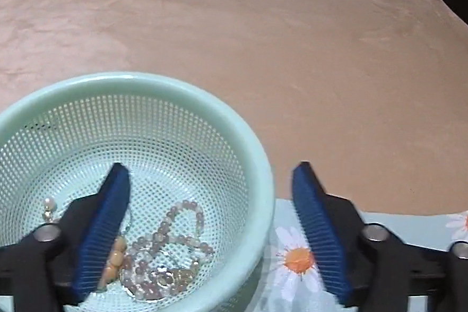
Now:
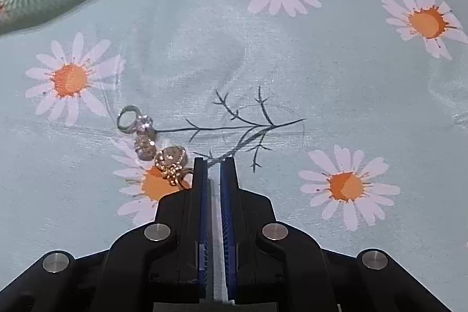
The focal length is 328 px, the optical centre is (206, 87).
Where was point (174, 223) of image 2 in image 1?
on the gripper
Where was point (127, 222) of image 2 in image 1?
out of view
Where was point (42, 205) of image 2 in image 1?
out of view
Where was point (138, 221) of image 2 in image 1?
out of view
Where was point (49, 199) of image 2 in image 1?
out of view
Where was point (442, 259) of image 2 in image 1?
out of view
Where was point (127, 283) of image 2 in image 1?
on the gripper
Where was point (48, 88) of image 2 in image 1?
out of view
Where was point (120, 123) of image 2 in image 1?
out of view
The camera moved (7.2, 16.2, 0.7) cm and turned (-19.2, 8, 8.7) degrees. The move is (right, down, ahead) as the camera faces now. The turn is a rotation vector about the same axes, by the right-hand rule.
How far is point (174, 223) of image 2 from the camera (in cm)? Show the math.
Same point in image 1: it moves with the camera, so can't triangulate
Depth: about 8.2 cm
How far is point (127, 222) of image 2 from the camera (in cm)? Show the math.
Same point in image 1: out of view, so can't triangulate
Depth: about 11.4 cm
